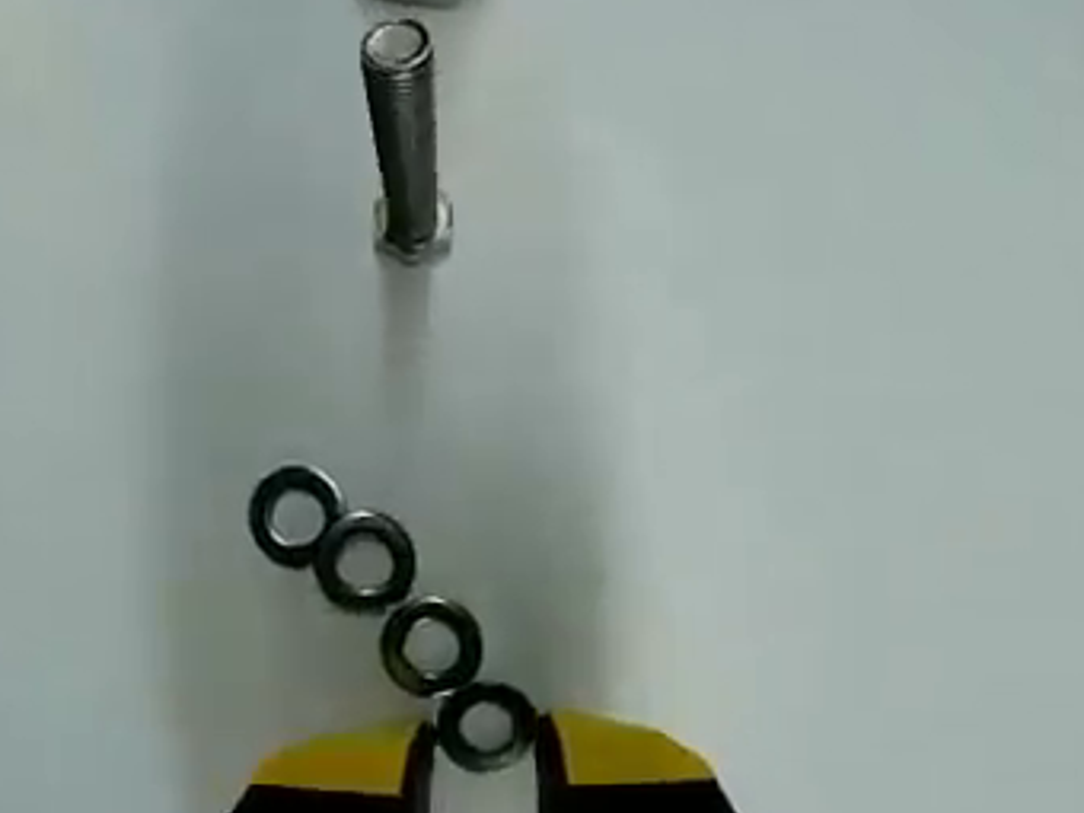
Input: To pick up the dark steel washer seen at [358, 524], how wide is it across (centimeters)?
Output: 2.0 cm
Input: The dark metal washer seen at [307, 483] — depth (centimeters)?
Output: 12.9 cm
Input: Could you estimate how far the dark steel washer seen at [358, 524] is from the camera (centimeters)?
Output: 12.8 cm
